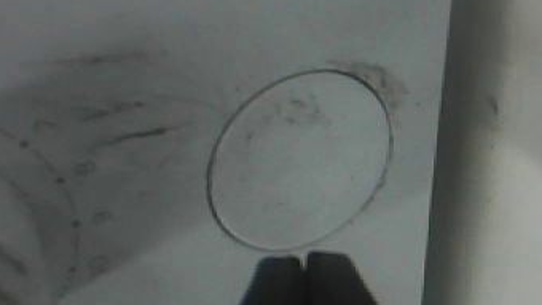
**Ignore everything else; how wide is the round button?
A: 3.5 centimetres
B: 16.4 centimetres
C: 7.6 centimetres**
A: 3.5 centimetres

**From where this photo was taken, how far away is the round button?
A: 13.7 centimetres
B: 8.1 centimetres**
A: 13.7 centimetres

